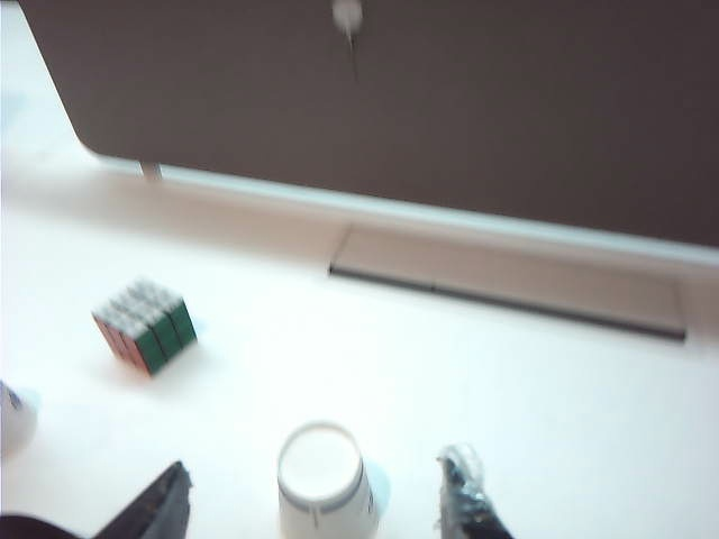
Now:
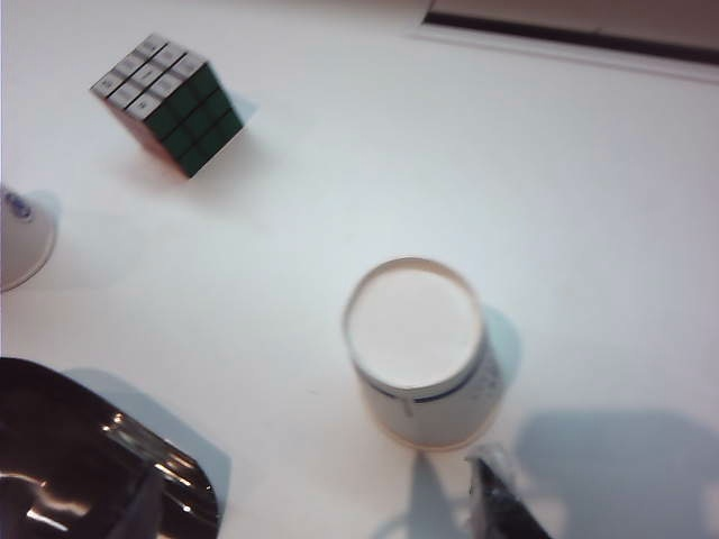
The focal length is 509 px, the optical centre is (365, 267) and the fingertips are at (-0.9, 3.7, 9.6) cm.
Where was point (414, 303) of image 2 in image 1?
[322, 449]
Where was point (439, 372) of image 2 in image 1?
[336, 487]
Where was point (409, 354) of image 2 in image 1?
[318, 478]
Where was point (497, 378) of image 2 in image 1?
[373, 506]
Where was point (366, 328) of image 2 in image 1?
[292, 464]
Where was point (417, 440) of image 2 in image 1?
out of view
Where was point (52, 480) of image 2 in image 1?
out of view
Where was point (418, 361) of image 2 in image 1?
[323, 482]
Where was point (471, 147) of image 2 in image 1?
[357, 355]
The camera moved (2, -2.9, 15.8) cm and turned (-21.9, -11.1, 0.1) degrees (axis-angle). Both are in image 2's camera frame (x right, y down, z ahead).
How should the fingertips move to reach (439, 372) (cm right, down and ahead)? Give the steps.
In image 1: (336, 487)
Lens distortion: small
With the camera's turn undone = (336, 487) rotated by (21.9, 11.1, -0.1) degrees = (435, 280)
Parallax in y = 280 - 372 = -92 px
Pixels from centre = 280 - 267 = 13 px
Depth = (focal length * move down - pixels from centre * move ahead) / parallax = (509 * (-2.9) - 13 * 15.8) / (-92) = (-1476.1 - 205.4) / (-92) = -1681.5 / (-92) = 18.3 cm
Right of the camera = (x - centre x) * depth / focal length = (439 - 365) * 18.3 / 509 = 2.7 cm
Down from the camera = (y - centre y) * depth / focal length = (372 - 267) * 18.3 / 509 = 3.8 cm
Offset = (right, down, depth) - fingertips = (2.7, 3.8, 18.3) - (-0.9, 3.7, 9.6) = (3.6, 0.1, 8.7) cm
Between the fingers? no
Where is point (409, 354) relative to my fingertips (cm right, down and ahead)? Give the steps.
In image 1: (318, 478)
Lens distortion: small
With the camera's turn undone = (318, 478) rotated by (21.9, 11.1, -0.1) degrees = (418, 272)
Parallax in y = 272 - 354 = -82 px
Pixels from centre = 272 - 267 = 5 px
Depth = (focal length * move down - pixels from centre * move ahead) / parallax = (509 * (-2.9) - 5 * 15.8) / (-82) = (-1476.1 - 79) / (-82) = -1555.1 / (-82) = 19.0 cm
Right of the camera = (x - centre x) * depth / focal length = (409 - 365) * 19.0 / 509 = 1.6 cm
Down from the camera = (y - centre y) * depth / focal length = (354 - 267) * 19.0 / 509 = 3.2 cm
Offset = (right, down, depth) - fingertips = (1.6, 3.2, 19.0) - (-0.9, 3.7, 9.6) = (2.5, -0.5, 9.4) cm
Between the fingers? no
